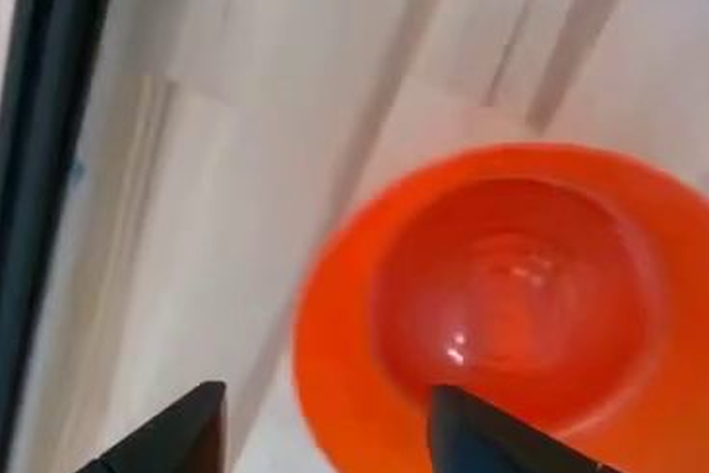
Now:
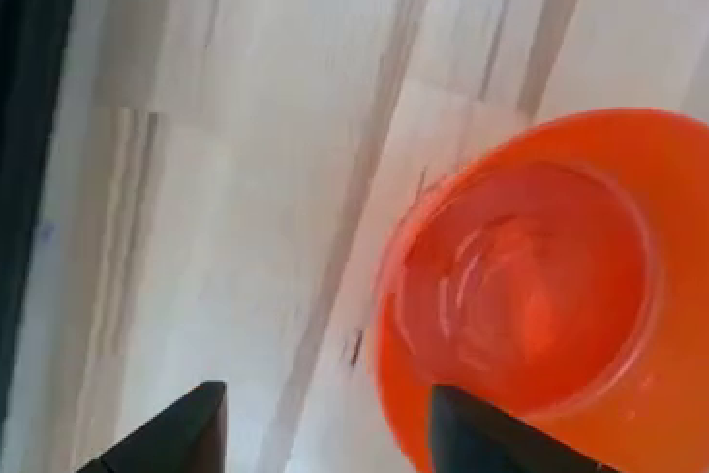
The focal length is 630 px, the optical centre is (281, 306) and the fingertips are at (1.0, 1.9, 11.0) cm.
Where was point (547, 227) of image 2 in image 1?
[549, 248]
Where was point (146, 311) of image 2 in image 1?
[146, 266]
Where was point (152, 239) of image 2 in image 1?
[160, 193]
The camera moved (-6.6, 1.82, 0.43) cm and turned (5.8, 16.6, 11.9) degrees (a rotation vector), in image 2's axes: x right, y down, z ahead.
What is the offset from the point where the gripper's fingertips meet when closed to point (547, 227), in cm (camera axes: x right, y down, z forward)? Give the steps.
In image 1: (549, 248)
Lens distortion: small
Corrected for the turn = (549, 248) rotated by (-5.8, -16.6, -11.9) degrees = (343, 282)
Disparity in x = 343 - 547 = -204 px
Pixels from centre = 343 - 281 = 62 px
Depth = (focal length * move right - pixels from centre * move ahead) / disparity = (630 * (-6.6) - 62 * 0.43) / (-204) = (-4158 - 26.66) / (-204) = -4184.66 / (-204) = 20.5 cm
Right of the camera = (x - centre x) * depth / focal length = (547 - 281) * 20.5 / 630 = 8.7 cm
Down from the camera = (y - centre y) * depth / focal length = (227 - 306) * 20.5 / 630 = -2.6 cm
From the fingertips = (right, down, depth) - fingertips = (8.7, -2.6, 20.5) - (1.0, 1.9, 11.0) = (7.7, -4.5, 9.5) cm
Is that point where the fingertips would close? no
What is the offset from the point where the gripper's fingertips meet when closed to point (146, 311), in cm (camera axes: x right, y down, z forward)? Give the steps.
In image 1: (146, 266)
Lens distortion: small
Corrected for the turn = (146, 266) rotated by (-5.8, -16.6, -11.9) degrees = (-62, 381)
Disparity in x = -62 - 146 = -208 px
Pixels from centre = -62 - 281 = -343 px
Depth = (focal length * move right - pixels from centre * move ahead) / disparity = (630 * (-6.6) - (-343) * 0.43) / (-208) = (-4158 - (-147.49)) / (-208) = -4010.51 / (-208) = 19.3 cm
Right of the camera = (x - centre x) * depth / focal length = (146 - 281) * 19.3 / 630 = -4.1 cm
Down from the camera = (y - centre y) * depth / focal length = (311 - 306) * 19.3 / 630 = 0.2 cm
From the fingertips = (right, down, depth) - fingertips = (-4.1, 0.2, 19.3) - (1.0, 1.9, 11.0) = (-5.1, -1.7, 8.3) cm
Is that point where the fingertips would close? no
